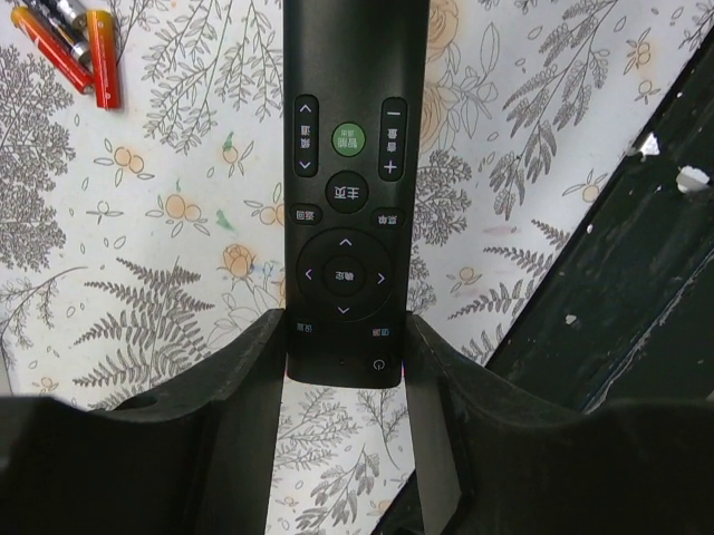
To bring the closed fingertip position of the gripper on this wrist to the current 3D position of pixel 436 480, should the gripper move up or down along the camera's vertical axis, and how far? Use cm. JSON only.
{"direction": "down", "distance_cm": 2.6}

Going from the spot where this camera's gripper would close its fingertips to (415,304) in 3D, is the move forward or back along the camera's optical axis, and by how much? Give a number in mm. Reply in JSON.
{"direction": "forward", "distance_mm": 96}

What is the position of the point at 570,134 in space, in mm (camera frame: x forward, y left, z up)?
(210, -108, 66)

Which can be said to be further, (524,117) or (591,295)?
(591,295)

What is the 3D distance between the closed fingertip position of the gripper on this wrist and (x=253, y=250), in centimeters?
10.9

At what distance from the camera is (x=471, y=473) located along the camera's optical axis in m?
0.069

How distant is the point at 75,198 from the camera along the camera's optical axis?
23.9 centimetres

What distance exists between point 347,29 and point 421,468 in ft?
0.383

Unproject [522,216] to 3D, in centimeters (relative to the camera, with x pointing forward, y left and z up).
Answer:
(22.5, -9.0, 2.8)

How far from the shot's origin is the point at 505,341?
9.95 inches

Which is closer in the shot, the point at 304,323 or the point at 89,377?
the point at 304,323

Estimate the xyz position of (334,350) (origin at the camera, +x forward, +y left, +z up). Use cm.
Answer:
(14.1, 0.5, -2.5)

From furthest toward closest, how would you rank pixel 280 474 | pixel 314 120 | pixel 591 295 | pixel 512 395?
1. pixel 280 474
2. pixel 591 295
3. pixel 314 120
4. pixel 512 395

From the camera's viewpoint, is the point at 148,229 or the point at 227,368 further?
the point at 148,229

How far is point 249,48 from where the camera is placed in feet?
0.679

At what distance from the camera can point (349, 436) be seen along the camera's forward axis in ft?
0.916

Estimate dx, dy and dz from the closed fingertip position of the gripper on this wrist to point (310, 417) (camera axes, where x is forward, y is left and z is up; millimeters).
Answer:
(127, 22, -74)

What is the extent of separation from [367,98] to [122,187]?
0.171 metres

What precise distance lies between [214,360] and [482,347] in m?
0.187

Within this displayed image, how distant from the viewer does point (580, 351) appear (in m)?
0.250

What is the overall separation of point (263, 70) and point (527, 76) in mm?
125

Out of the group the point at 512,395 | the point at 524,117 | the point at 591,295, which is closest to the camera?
the point at 512,395

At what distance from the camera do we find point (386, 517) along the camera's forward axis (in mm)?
302

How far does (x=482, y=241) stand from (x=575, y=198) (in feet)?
0.163

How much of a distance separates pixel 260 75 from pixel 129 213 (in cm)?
10.4

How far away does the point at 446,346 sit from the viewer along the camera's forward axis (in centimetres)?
11.1

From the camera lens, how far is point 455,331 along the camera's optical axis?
0.249 meters
